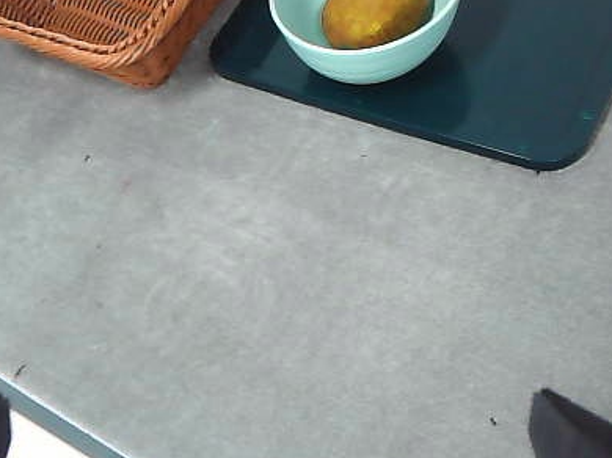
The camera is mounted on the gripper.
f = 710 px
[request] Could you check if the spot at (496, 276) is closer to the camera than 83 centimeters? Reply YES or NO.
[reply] YES.
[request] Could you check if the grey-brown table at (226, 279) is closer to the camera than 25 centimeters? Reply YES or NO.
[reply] NO.
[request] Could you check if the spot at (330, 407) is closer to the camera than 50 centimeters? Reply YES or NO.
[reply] YES.
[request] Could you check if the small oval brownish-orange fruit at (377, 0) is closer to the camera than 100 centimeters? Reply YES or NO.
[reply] YES.
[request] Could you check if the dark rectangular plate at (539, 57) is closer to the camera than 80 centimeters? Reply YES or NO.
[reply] YES.
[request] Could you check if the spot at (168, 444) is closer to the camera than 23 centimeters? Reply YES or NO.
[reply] NO.
